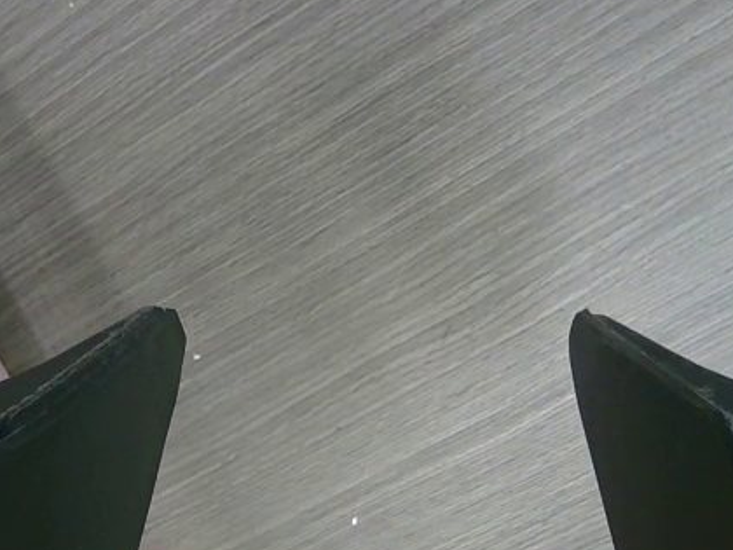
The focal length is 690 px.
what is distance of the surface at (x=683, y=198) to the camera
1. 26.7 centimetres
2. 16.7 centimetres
1
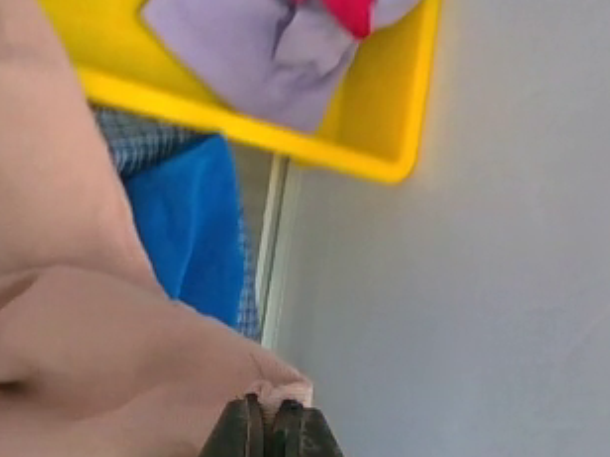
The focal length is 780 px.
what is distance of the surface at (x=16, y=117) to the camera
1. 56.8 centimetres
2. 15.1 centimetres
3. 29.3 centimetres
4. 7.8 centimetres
3
